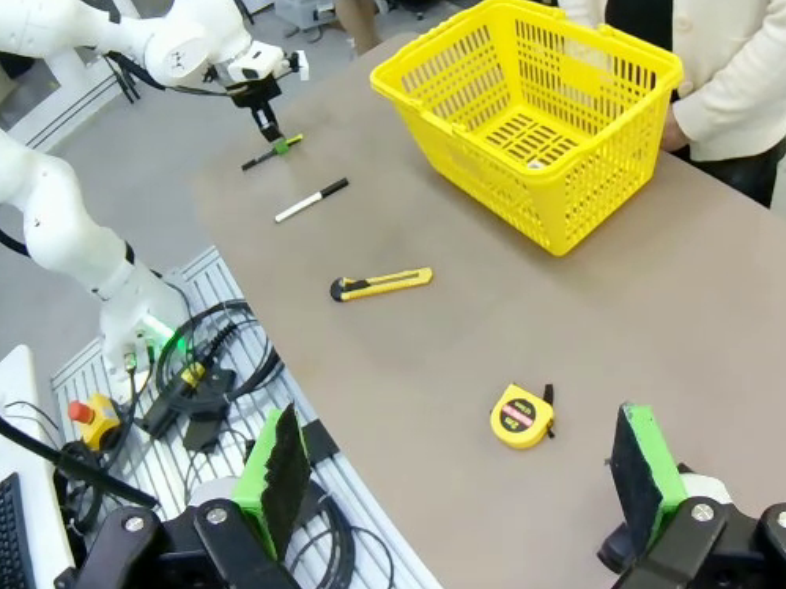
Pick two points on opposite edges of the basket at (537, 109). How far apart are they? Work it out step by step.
Real size ≈ 27.1 cm
Edges: (465, 189), (582, 27)
Size in pixels = √((582 − 465)² + (189 − 27)²) = 200 px
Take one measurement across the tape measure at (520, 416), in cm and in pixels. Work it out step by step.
Real size ≈ 6.6 cm
Edges: (490, 416), (553, 416)
Size in pixels = 553 − 490 = 63 px
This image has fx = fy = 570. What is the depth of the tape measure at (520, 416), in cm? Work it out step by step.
Depth = focal length × real size / size in pixels = 570 × 6.6 / 63 = 59.7 cm
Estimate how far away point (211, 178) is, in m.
1.051
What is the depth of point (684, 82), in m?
0.763
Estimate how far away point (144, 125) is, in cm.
328.7
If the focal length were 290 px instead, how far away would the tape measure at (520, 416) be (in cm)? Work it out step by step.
Depth = focal length × real size / size in pixels = 290 × 6.6 / 63 = 30.4 cm
